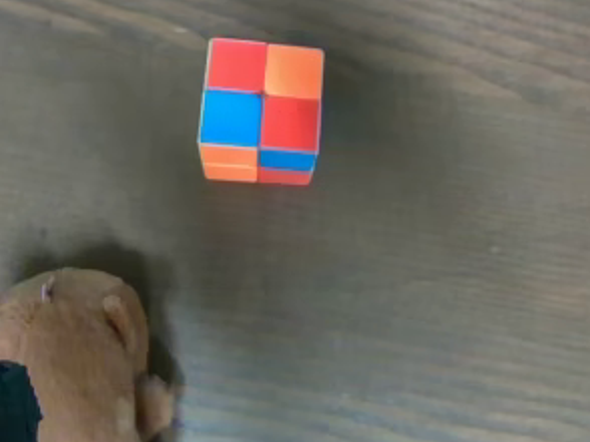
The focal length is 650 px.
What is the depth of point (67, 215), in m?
0.30
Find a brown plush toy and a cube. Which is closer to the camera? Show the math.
Brown plush toy: pixel (63, 326), depth: about 21.7 cm
Cube: pixel (263, 77), depth: about 27.7 cm
Depths: 21.7 < 27.7
Closer: brown plush toy
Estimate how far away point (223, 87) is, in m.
0.27
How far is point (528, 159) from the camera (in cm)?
33.8
